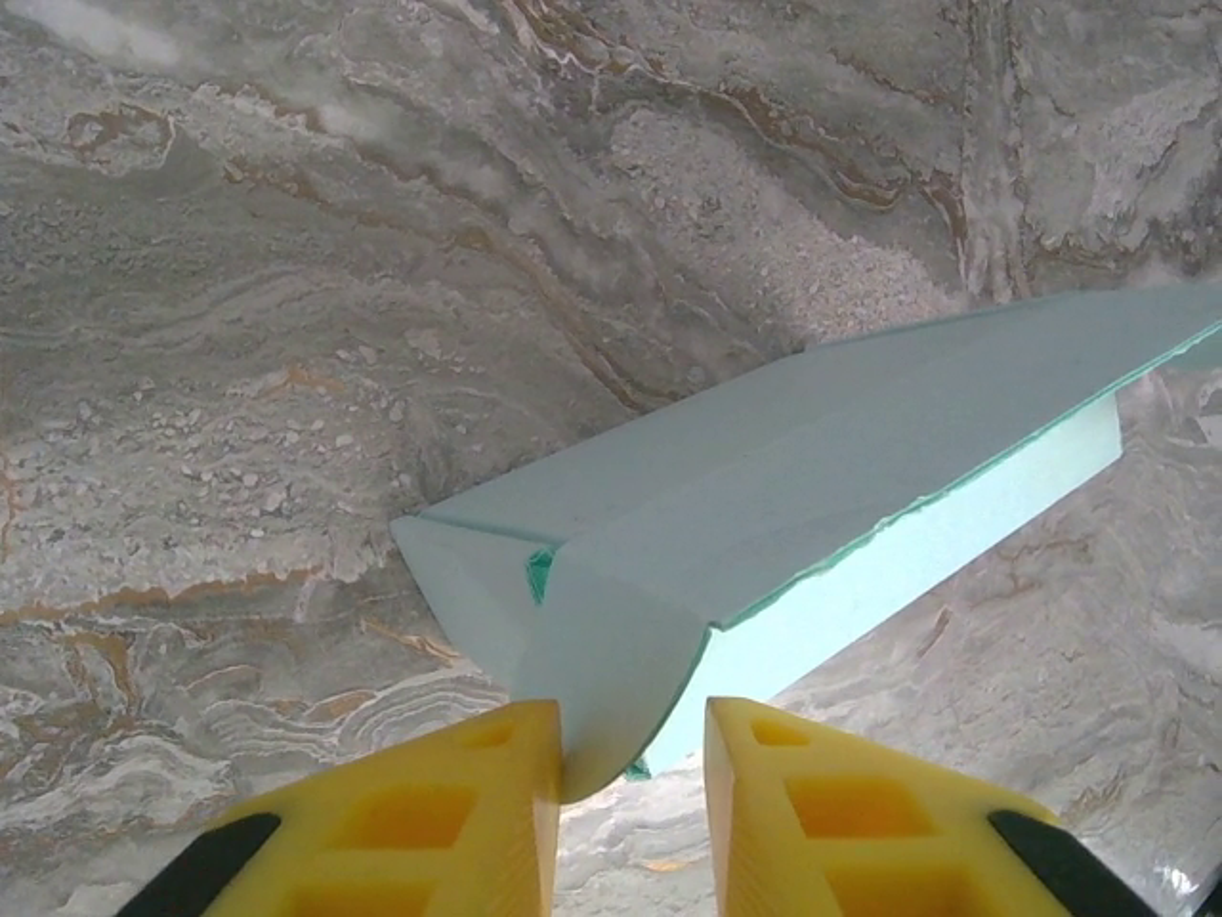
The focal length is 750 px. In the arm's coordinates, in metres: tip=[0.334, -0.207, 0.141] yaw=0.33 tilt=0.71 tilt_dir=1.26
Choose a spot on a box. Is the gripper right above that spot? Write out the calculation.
Box: pixel (804, 461)
Where the gripper would land: (630, 741)
Gap right in the picture: about 0.036 m
Gap up in the picture: about 0.037 m
Picture right, in the arm's axes = (cos(yaw), sin(yaw)) = (cos(0.33), sin(0.33)) = (0.946, 0.324)
Picture up, in the arm's axes = (-sin(yaw), cos(yaw)) = (-0.324, 0.946)
Move = gap right * picture right + gap up * picture up = 0.036 * (0.946, 0.324) + 0.037 * (-0.324, 0.946) = (0.022, 0.047) m
Target = tip + move = (0.334, -0.207) + (0.022, 0.047) = (0.356, -0.160) m
Distance to move = sqrt(0.022^2 + 0.047^2) = 0.052 m
Lined up (within 0.02 m)? 0.052 >= 0.02, so no
